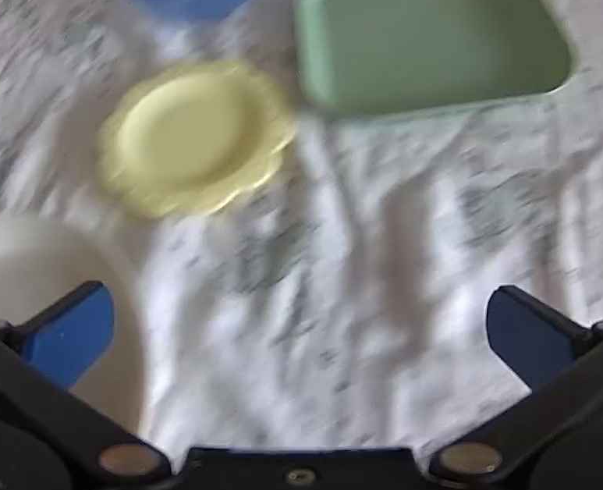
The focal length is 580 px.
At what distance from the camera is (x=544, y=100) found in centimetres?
26.6

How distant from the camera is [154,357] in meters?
0.212

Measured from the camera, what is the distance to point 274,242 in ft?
0.827

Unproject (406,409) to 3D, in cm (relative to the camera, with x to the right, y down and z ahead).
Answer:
(3.8, 6.1, 20.6)

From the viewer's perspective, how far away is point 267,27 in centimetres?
32.7

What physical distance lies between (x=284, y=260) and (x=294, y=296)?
0.017 metres

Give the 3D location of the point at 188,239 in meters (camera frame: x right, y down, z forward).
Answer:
(-0.051, -0.002, 0.259)

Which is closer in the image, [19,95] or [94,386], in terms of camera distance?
[94,386]

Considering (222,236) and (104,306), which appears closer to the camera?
(104,306)

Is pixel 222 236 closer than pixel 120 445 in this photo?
No

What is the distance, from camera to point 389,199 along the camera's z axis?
251 millimetres

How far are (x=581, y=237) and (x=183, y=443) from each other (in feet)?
0.591

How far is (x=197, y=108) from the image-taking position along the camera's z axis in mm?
294

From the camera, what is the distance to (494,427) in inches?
2.60

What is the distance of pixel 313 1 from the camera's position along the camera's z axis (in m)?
0.329

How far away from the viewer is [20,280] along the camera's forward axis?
0.259 metres

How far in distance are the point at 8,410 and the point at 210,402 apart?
0.505 feet

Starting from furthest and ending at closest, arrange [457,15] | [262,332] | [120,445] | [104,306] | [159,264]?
1. [457,15]
2. [159,264]
3. [262,332]
4. [104,306]
5. [120,445]

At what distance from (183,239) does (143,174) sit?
0.041 meters

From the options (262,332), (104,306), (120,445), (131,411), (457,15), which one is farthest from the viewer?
(457,15)

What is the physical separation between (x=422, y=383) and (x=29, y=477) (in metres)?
0.175

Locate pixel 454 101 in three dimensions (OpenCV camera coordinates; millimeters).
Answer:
(76, -70, 275)
